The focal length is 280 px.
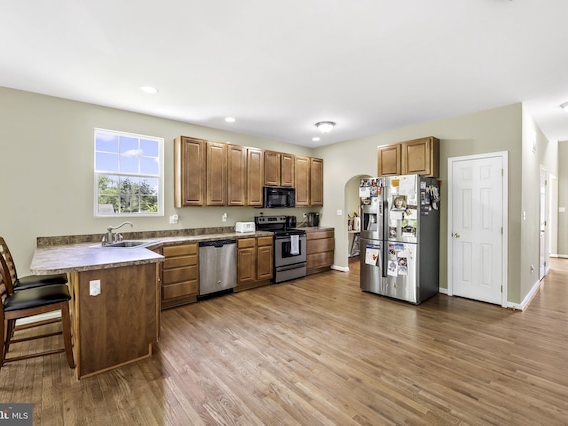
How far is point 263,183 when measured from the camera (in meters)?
5.33

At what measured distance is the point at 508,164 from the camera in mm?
3830

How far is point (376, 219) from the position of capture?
173 inches

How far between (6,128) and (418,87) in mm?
4782

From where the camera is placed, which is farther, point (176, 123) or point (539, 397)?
point (176, 123)

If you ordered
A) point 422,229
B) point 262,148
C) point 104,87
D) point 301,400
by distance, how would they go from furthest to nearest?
1. point 262,148
2. point 422,229
3. point 104,87
4. point 301,400

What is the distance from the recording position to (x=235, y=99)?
3640mm

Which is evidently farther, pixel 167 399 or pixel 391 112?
pixel 391 112

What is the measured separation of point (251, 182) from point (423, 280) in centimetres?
321

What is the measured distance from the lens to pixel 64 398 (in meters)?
2.01

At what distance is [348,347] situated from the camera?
2.76 m

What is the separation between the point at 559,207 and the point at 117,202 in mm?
9908

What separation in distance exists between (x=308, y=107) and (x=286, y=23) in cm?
181

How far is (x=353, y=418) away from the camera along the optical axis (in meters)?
1.83

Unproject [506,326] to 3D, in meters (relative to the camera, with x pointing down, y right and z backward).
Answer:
(1.30, 2.56, -3.25)

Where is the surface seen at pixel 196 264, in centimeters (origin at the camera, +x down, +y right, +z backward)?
(75, -127, -408)

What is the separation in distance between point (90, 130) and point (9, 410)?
316 cm

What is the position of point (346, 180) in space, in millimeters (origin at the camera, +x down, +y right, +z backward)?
(-681, 1310, -5907)

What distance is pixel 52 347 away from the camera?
9.03 ft

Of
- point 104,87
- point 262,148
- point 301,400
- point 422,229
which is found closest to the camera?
point 301,400

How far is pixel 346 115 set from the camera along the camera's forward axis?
427 centimetres

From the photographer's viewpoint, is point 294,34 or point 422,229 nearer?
point 294,34

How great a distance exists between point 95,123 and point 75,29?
72.0 inches
